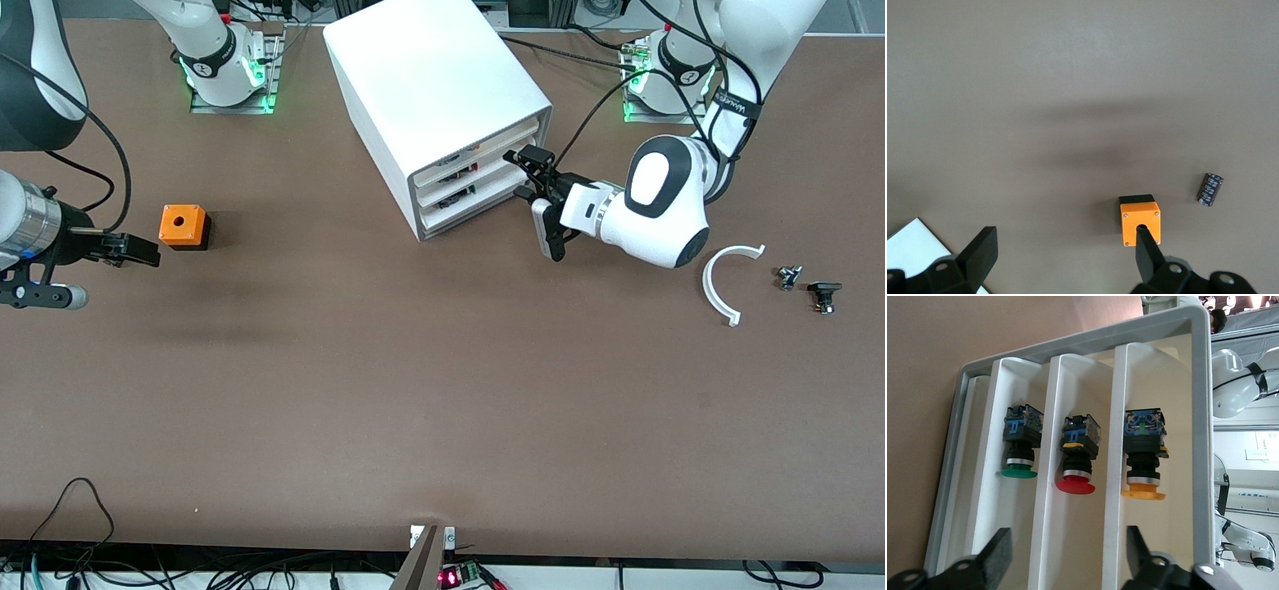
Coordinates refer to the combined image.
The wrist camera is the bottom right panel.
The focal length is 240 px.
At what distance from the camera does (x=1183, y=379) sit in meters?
0.249

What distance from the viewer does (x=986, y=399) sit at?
28.8cm

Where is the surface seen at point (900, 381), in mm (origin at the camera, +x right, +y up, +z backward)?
(-193, 67, -245)

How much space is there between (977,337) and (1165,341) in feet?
0.851

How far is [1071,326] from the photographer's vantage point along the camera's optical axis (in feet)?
1.814

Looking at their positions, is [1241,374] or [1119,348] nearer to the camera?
[1119,348]

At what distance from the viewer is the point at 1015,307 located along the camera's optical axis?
394mm

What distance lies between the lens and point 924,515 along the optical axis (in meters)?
0.267

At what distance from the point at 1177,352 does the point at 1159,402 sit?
0.218ft

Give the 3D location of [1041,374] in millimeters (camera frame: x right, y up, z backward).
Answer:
(-50, 82, -271)

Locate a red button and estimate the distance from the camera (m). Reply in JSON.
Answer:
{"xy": [1077, 458], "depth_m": 0.234}

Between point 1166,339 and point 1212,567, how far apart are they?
0.177m

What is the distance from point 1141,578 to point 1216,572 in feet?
0.109

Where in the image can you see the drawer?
(1176, 406)

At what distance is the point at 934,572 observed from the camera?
0.263m

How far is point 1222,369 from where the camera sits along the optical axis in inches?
25.83

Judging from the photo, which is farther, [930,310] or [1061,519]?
[930,310]

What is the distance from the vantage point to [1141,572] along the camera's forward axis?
0.102 meters

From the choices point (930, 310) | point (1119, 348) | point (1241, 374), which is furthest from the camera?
point (1241, 374)
